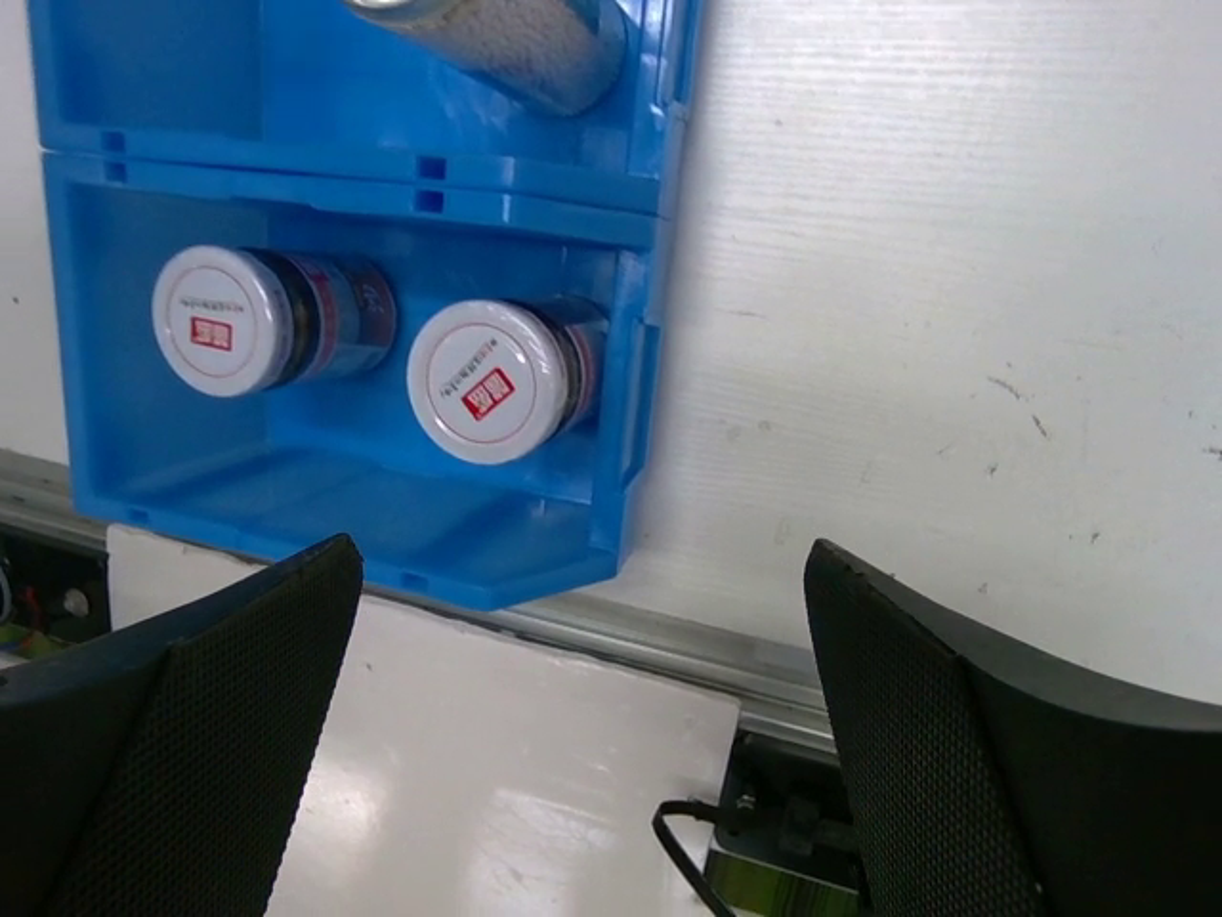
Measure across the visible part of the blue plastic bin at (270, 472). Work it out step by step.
Physical span ≈ 24.9 cm
Opposite edges: (64, 360), (649, 415)
Apparent span = √((649 − 64)² + (415 − 360)²) = 588 px
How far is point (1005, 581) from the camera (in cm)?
33.4
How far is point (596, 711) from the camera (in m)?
0.404
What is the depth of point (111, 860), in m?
0.077
